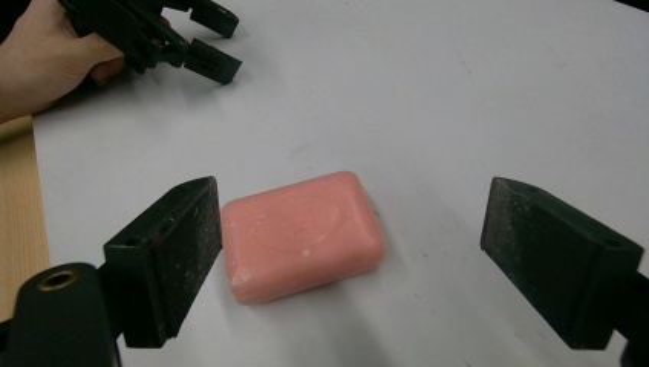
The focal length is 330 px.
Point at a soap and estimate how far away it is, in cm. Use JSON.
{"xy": [303, 234], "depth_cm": 16.0}
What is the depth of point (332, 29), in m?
0.317
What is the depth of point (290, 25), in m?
0.329
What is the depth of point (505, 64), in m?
0.266
